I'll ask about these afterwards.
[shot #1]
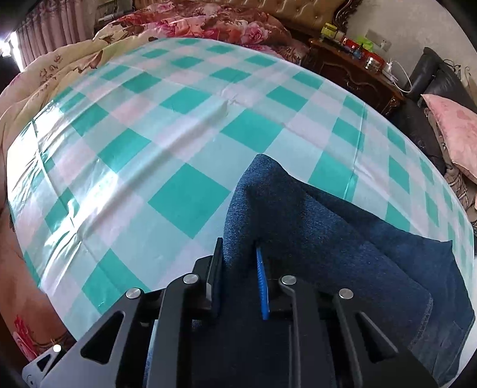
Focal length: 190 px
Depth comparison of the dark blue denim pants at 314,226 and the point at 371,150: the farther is the point at 371,150.
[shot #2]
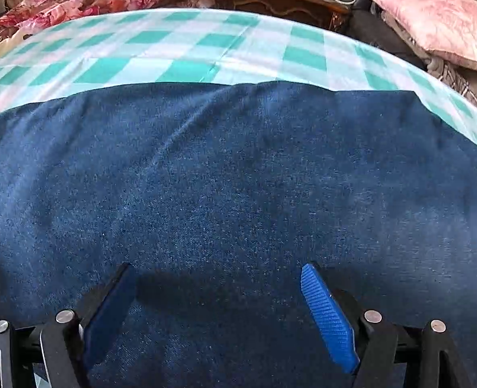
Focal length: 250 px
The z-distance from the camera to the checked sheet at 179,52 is 26.0 cm.
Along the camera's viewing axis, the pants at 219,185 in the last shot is 14.1 cm out.
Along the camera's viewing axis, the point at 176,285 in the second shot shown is 10.9 cm out.
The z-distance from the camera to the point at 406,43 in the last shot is 50.7 cm.
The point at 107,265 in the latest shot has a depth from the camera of 10.9 cm.
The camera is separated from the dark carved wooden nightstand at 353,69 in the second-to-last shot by 62.6 cm.
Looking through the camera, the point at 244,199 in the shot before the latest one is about 13.0 cm away.
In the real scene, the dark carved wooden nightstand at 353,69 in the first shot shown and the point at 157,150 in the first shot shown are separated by 96.1 cm, point to point.
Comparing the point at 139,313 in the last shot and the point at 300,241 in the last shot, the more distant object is the point at 300,241 in the last shot.
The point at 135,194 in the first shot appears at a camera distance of 16.1 cm.
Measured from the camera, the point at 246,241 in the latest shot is 12.5 cm away.
